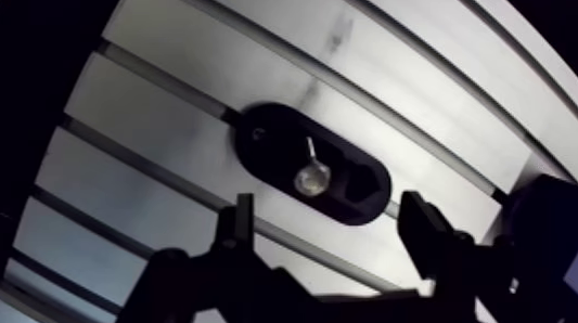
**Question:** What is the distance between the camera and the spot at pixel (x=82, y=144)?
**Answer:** 22.5 cm

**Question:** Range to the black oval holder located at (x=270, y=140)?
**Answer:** 23.5 cm

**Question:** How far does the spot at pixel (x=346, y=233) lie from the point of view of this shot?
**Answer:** 26.6 cm

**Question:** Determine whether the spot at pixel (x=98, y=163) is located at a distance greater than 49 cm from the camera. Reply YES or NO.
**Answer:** NO

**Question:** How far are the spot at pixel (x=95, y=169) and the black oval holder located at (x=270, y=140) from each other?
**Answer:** 10.6 cm

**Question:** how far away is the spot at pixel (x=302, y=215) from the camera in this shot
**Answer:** 25.8 cm

